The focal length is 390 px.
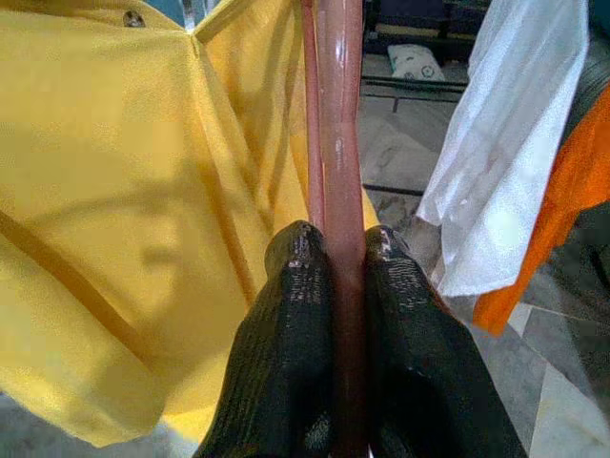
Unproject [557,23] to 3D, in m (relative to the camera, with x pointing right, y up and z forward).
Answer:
(0.323, 0.258, 0.488)

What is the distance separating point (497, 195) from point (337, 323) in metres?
0.588

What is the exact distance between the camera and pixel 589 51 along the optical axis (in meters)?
0.464

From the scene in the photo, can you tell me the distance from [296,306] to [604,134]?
22.81 inches

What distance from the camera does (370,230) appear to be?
0.305ft

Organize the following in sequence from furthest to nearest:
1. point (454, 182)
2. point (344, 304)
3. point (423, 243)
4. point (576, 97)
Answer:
1. point (423, 243)
2. point (454, 182)
3. point (576, 97)
4. point (344, 304)

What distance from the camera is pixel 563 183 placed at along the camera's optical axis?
52.7 centimetres

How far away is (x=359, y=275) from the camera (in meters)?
0.080

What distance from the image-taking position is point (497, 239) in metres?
0.601

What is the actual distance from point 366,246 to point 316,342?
0.031 meters

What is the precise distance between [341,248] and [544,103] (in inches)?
21.51

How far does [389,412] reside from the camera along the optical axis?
6.1 cm

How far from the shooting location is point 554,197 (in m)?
0.548

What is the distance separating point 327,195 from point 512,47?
1.942 feet

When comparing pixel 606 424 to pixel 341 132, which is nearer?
pixel 341 132

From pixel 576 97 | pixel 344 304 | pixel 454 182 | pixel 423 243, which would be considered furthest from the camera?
pixel 423 243

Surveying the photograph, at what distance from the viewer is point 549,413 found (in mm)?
778

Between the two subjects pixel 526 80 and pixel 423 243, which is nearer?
pixel 526 80

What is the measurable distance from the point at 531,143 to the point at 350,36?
52.4cm

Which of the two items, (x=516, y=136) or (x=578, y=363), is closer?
(x=516, y=136)

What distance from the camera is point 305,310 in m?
0.064

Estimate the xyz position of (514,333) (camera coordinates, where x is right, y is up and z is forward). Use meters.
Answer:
(0.488, -0.251, 0.890)

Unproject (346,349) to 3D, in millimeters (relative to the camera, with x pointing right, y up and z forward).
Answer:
(8, -23, 72)
